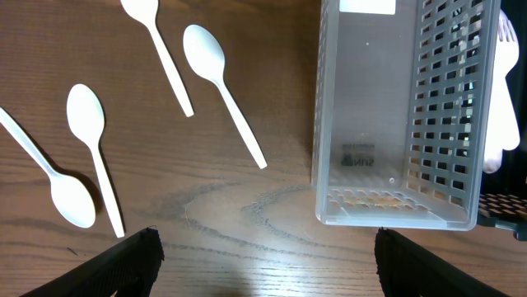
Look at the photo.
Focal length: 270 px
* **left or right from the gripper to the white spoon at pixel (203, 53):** left
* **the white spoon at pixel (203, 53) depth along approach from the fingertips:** 22.5 centimetres
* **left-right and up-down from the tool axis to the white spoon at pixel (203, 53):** left by 6.5 centimetres, up by 3.9 centimetres
